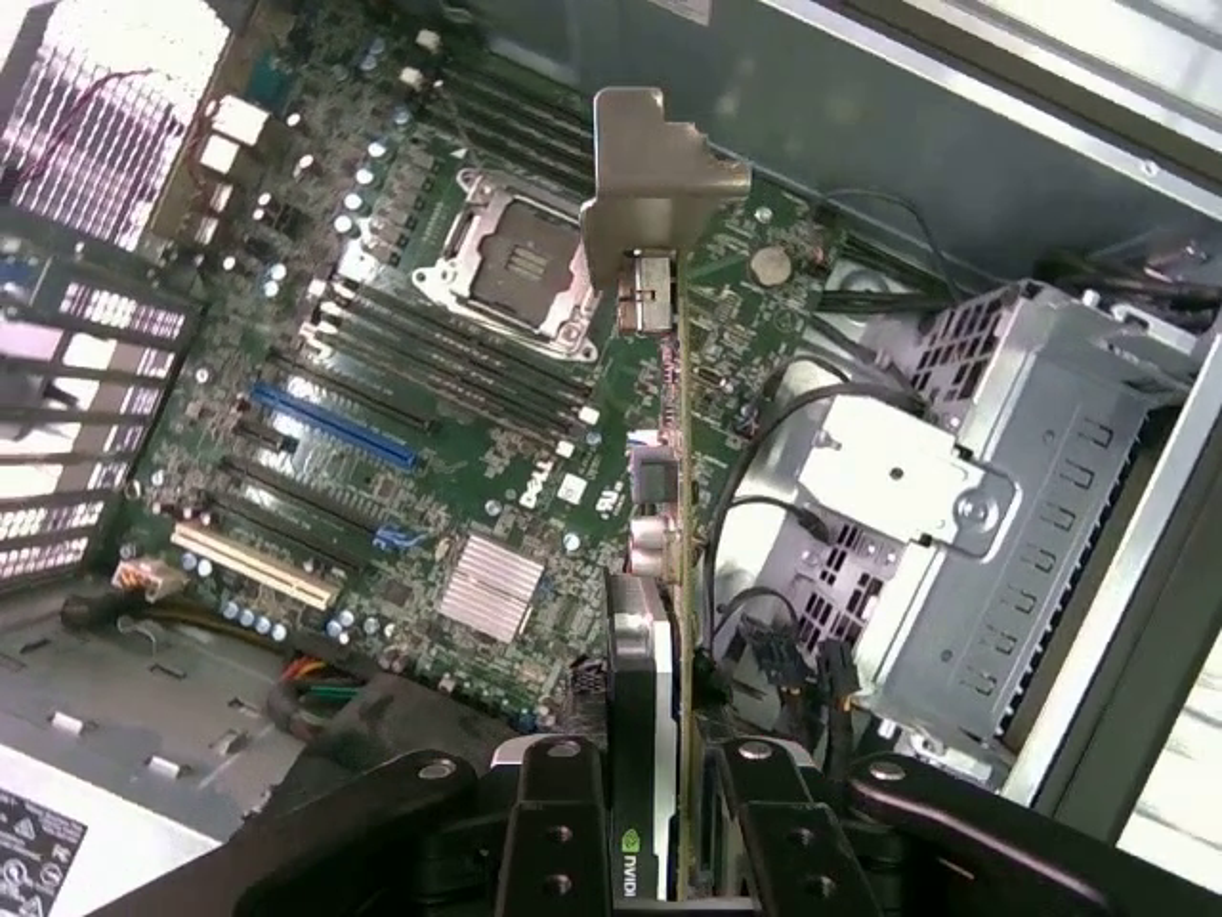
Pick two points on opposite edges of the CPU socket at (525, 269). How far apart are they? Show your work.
Real size ≈ 7.4 cm
Endpoints: (497, 330), (559, 199)
Apparent size = √((559 - 497)² + (330 - 199)²) = 145 px
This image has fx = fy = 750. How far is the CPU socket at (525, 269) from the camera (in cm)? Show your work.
Distance = focal length × real size / apparent size = 750 × 7.4 / 145 = 38.3 cm
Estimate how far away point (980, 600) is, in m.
0.311
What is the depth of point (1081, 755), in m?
0.244
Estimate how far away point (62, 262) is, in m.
0.285
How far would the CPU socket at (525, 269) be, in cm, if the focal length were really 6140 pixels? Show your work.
Distance = focal length × real size / apparent size = 6140 × 7.4 / 145 = 313.4 cm
